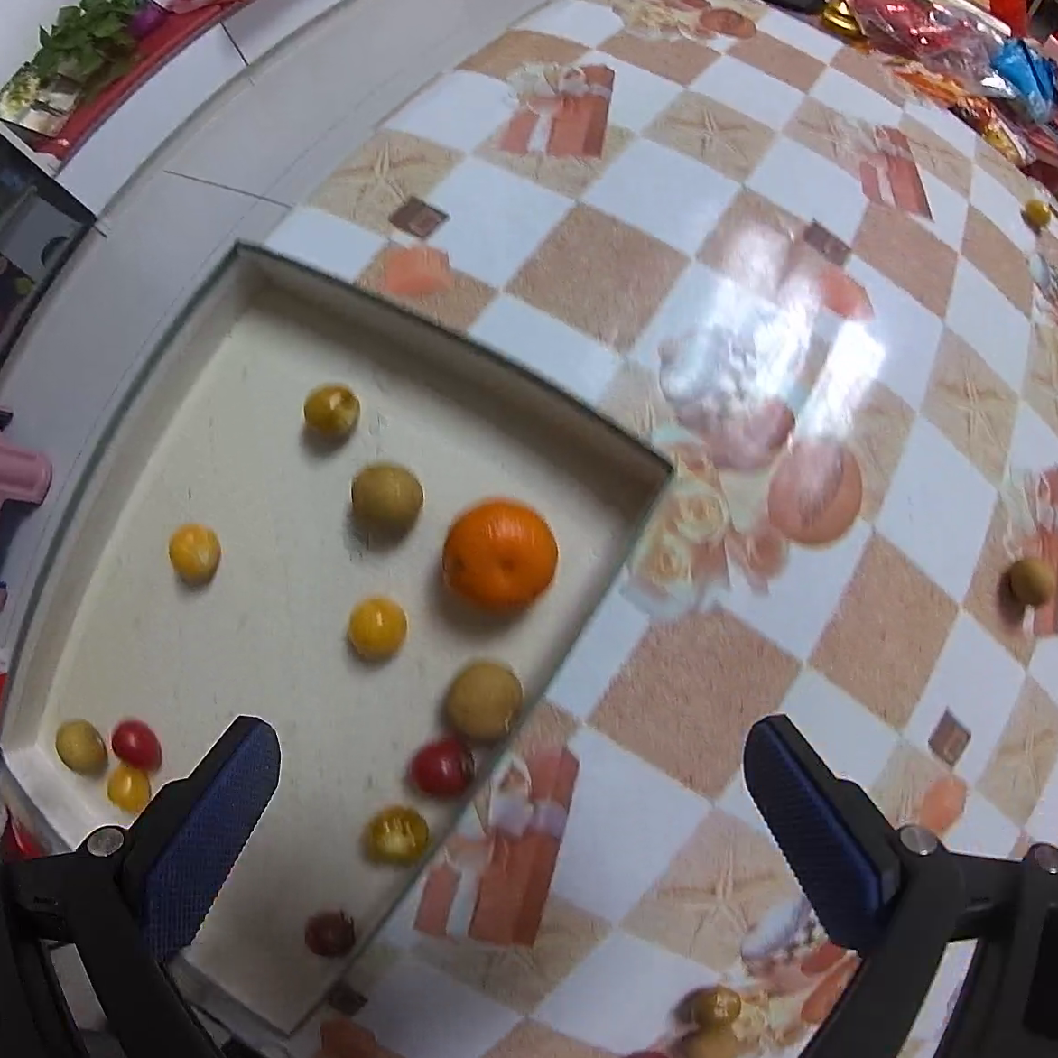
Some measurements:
Looking at the picture, what's the actual width of the yellow fruit @ 375,626?
Answer:
around 2.1 centimetres
What's the depth to the yellow fruit @ 375,626?
Answer:
around 19.2 centimetres
How far away does the red cherry tomato @ 134,744 sit from the point where this was shot?
Answer:
around 19.4 centimetres
